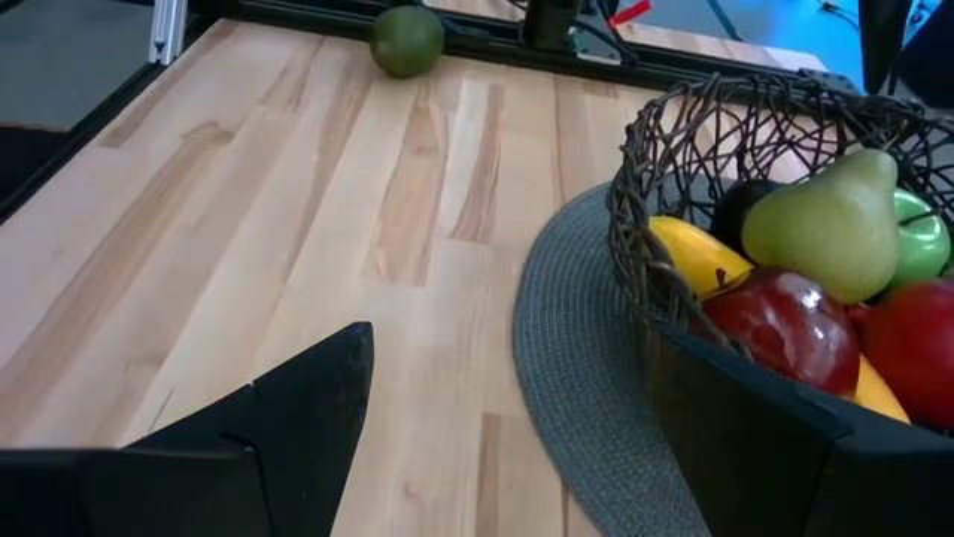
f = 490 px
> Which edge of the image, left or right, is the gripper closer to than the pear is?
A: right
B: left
B
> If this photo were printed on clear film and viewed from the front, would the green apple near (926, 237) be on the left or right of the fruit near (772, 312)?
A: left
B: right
B
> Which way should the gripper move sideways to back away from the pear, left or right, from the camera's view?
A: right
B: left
B
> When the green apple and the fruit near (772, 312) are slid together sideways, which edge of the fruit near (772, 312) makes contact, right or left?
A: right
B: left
A
